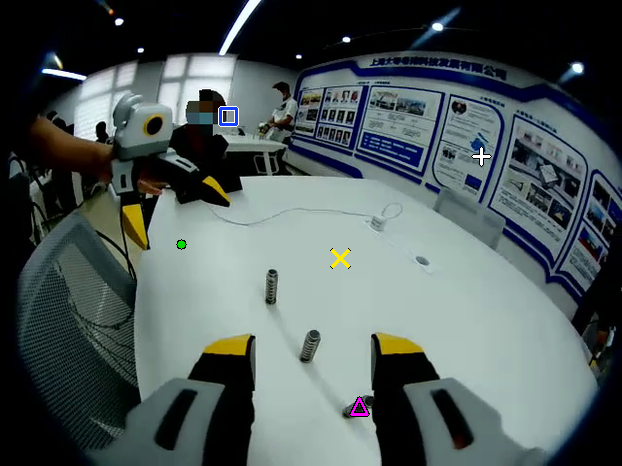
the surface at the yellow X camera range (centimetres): 41.8
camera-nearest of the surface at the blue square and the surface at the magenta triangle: surface at the magenta triangle
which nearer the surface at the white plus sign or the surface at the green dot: surface at the green dot
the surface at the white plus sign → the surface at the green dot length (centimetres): 228.9
